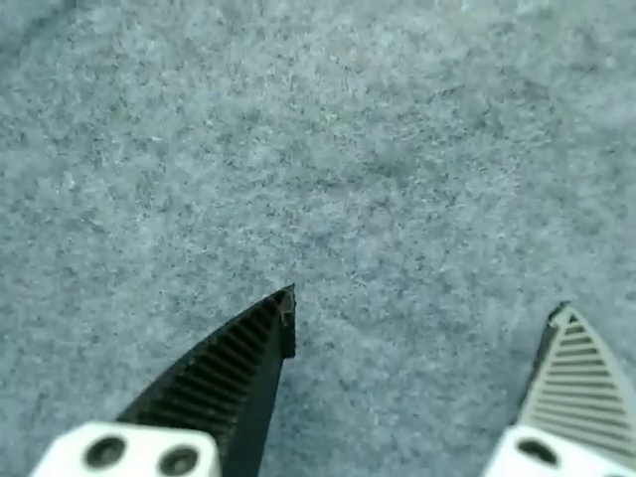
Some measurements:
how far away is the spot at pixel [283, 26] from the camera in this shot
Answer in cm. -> 13.4 cm
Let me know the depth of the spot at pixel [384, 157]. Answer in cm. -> 13.0 cm
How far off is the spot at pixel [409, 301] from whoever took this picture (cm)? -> 12.8 cm
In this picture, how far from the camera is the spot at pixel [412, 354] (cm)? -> 12.8 cm
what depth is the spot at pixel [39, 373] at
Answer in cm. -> 13.8 cm
